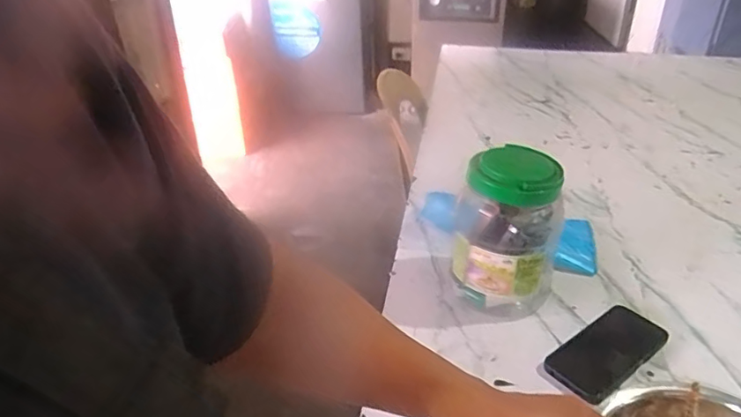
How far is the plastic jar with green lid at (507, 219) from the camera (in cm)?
74.1
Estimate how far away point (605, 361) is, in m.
0.69
